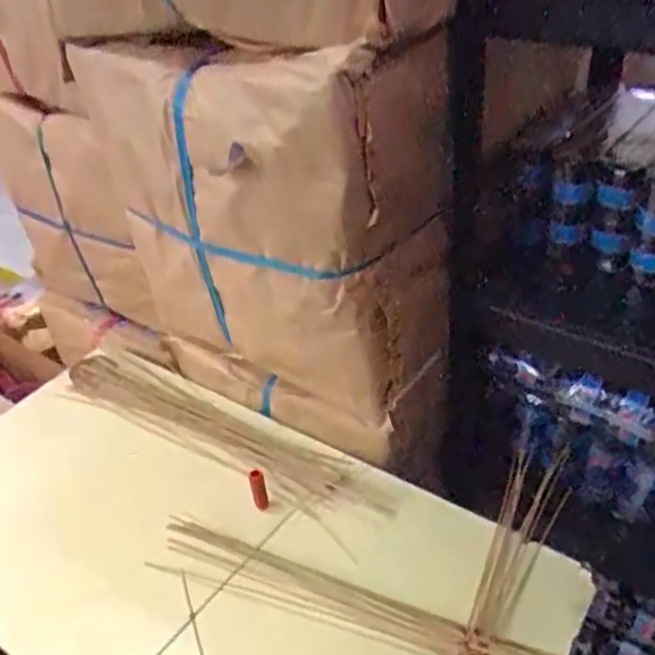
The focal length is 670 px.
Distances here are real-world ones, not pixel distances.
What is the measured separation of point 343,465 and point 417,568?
154mm

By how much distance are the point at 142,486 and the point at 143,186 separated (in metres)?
0.410

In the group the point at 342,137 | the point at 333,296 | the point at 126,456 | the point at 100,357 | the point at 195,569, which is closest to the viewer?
the point at 342,137

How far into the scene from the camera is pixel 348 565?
0.750m

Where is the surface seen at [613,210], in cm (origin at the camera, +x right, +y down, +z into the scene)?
(33.1, -13.5, 77.5)

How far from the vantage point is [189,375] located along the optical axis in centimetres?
99.2

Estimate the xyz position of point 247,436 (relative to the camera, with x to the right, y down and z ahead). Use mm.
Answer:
(-108, 147, 901)

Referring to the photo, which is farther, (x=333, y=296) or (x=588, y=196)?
(x=588, y=196)

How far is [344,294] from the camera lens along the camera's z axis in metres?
0.681

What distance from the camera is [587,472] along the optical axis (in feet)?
2.994

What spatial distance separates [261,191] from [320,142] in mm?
88

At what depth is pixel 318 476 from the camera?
2.676 feet

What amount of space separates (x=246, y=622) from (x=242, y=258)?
37.8 centimetres

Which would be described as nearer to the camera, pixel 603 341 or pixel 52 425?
pixel 603 341

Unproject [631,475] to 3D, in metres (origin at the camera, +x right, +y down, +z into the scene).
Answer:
(0.408, 0.198, 0.888)

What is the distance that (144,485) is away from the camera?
852mm

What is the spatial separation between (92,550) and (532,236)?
2.138ft

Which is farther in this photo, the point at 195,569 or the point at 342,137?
the point at 195,569

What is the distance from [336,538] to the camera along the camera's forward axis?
771mm

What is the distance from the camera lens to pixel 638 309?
2.594ft

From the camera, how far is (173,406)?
3.137ft

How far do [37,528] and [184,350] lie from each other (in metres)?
0.301

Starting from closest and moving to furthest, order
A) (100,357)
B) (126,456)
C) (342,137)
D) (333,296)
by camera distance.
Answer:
(342,137)
(333,296)
(126,456)
(100,357)
